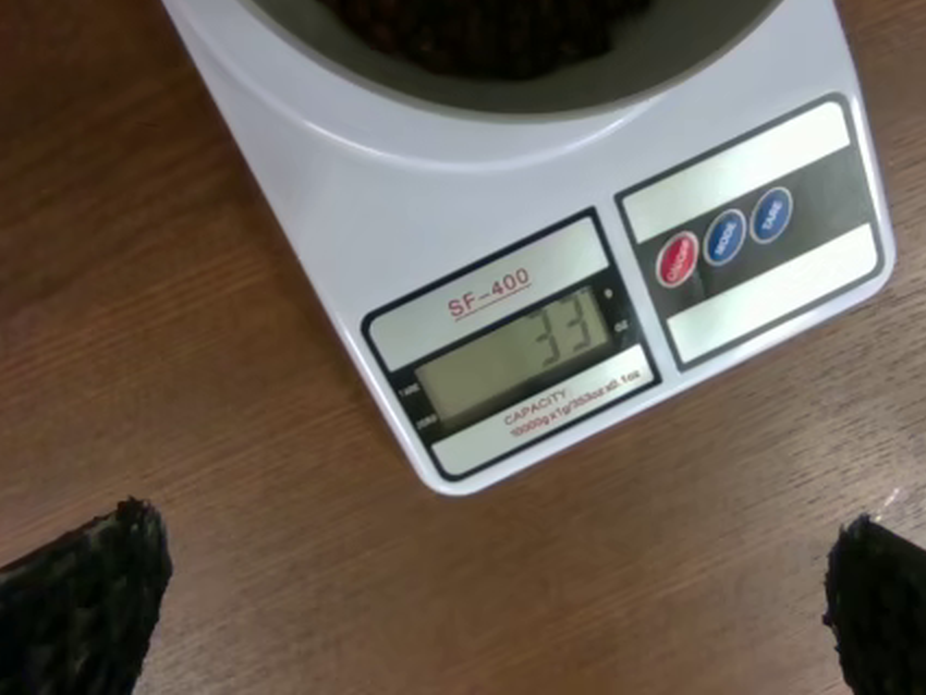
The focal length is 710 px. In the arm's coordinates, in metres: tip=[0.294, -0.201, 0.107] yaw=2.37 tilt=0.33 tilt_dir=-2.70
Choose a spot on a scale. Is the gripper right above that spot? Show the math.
Scale: at (561, 262)
Spot straight below the gripper: (464, 376)
Gap right in the image ≈ 0.025 m
Gap up in the image ≈ 0.031 m
Image right, in the arm's axes = (cos(yaw), sin(yaw)) = (cos(2.37), sin(2.37)) = (-0.717, 0.697)
Image up, in the arm's axes = (-sin(yaw), cos(yaw)) = (-0.697, -0.717)
Move = gap right · image right + gap up · image up = 0.025 · (-0.717, 0.697) + 0.031 · (-0.697, -0.717) = (-0.040, -0.005) m
Goal = tip + move = (0.294, -0.201) + (-0.040, -0.005) = (0.254, -0.206) m
Length of the move = √((-0.040)² + (-0.005)²) = 0.040 m
Lined up (within 0.02 m)? 0.040 ≥ 0.02, so no
